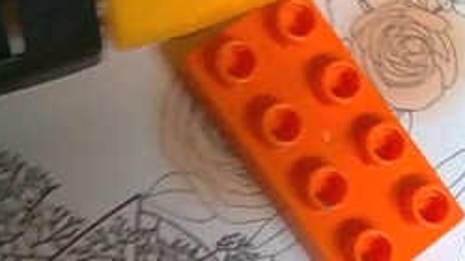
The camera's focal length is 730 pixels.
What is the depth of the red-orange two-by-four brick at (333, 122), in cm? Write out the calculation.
Real size ~ 3.3 cm
Opposite edges: (256, 178), (378, 91)
Apparent size = sqrt((378 - 256)**2 + (178 - 91)**2) = 150 px
Depth = focal length * real size / apparent size = 730 * 3.3 / 150 = 16.1 cm
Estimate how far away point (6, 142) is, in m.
0.16
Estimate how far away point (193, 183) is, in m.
0.16
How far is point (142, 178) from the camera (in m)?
0.16
